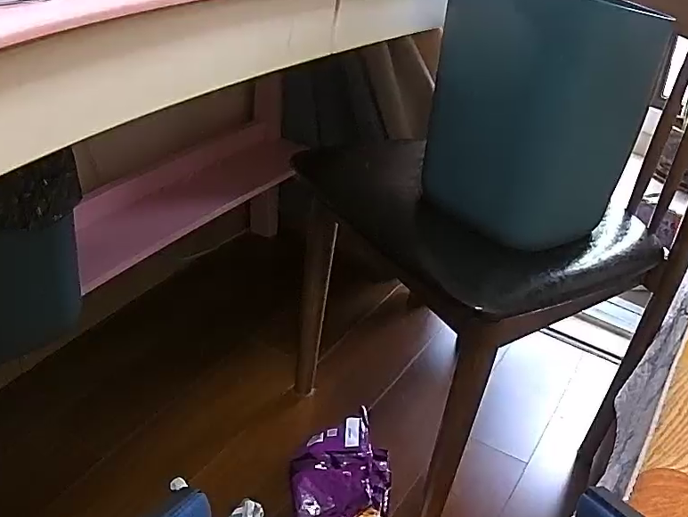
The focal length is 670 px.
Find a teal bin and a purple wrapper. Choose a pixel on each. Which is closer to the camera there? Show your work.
Teal bin: at (546, 78), depth ≈ 61.7 cm
Purple wrapper: at (338, 473), depth ≈ 94.0 cm
Compare the depths: 61.7 < 94.0
Answer: teal bin
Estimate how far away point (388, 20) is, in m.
0.666
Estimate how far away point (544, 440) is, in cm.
112.5
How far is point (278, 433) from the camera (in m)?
1.067
